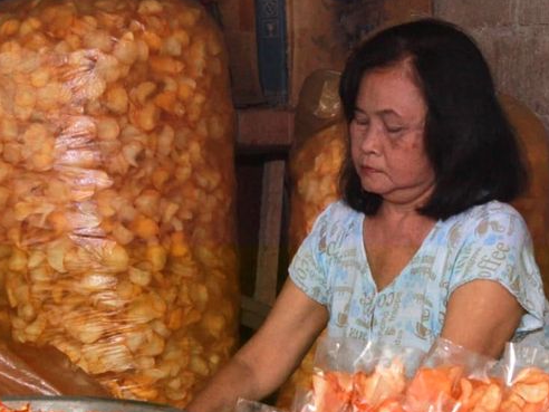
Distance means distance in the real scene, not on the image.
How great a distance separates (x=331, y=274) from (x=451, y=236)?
28cm

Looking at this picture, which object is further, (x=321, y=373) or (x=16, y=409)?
(x=321, y=373)

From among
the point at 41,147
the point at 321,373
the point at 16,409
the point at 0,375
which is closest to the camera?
the point at 16,409

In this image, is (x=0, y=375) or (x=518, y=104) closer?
(x=0, y=375)

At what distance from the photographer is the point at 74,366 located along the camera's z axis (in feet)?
8.18

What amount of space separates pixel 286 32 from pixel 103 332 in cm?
107

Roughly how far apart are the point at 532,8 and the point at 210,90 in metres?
0.95

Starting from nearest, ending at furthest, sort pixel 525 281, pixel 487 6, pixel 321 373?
pixel 321 373 → pixel 525 281 → pixel 487 6

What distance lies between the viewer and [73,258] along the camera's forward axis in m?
3.10

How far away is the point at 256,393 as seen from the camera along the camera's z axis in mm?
2643

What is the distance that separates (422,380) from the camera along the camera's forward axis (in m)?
1.60

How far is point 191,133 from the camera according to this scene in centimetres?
321

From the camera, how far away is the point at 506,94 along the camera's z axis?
367cm

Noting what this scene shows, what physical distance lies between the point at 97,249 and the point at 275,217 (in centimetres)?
100

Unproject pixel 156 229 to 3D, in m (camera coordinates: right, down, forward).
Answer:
(-0.27, 0.05, 3.16)

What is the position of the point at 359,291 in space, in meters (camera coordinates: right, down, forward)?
(0.17, 0.17, 2.67)

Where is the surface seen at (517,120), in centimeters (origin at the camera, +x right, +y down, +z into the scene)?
(60, -21, 334)

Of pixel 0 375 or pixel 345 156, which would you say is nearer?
pixel 0 375

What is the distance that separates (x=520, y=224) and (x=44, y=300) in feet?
3.72

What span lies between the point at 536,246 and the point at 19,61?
130 cm

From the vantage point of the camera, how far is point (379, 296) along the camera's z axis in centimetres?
263

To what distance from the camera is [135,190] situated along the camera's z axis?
3.13 m

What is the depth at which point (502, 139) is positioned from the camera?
8.90 ft
